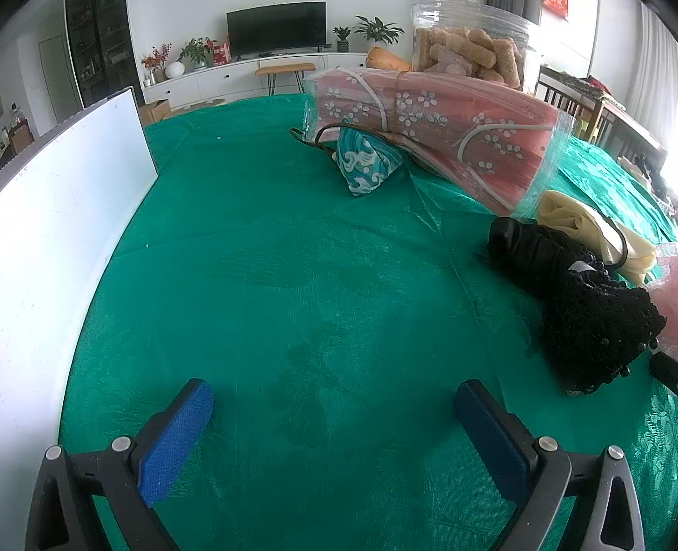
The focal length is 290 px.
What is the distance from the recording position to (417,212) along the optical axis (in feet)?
0.617

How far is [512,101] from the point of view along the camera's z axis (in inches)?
5.33

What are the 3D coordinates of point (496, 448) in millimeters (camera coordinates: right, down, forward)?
(50, 52, 67)

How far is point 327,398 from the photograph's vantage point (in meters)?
0.108

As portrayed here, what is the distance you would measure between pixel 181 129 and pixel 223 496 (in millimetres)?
418

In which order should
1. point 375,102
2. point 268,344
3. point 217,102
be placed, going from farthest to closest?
point 217,102 > point 375,102 > point 268,344

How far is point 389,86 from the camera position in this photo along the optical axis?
0.171m

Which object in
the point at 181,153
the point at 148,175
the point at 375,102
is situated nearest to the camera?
the point at 375,102

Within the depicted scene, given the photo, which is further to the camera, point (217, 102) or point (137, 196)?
point (217, 102)

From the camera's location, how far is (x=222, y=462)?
3.47 inches

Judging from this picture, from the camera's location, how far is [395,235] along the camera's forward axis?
171 mm

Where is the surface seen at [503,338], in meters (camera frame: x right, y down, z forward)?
(0.083, 0.030, 0.126)

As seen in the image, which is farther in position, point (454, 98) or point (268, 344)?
point (454, 98)

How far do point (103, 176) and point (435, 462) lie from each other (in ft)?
0.859

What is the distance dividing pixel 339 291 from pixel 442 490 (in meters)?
0.104

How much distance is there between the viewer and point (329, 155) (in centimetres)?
23.4

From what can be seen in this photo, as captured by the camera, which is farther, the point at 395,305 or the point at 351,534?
the point at 395,305

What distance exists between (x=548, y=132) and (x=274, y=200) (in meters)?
0.198

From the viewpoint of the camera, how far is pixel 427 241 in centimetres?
16.9

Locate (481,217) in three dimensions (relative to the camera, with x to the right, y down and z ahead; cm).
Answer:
(10.4, -4.4, 18.9)

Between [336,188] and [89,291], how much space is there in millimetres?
187

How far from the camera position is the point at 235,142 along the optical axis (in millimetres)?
269

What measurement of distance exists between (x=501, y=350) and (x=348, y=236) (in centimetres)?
10.6
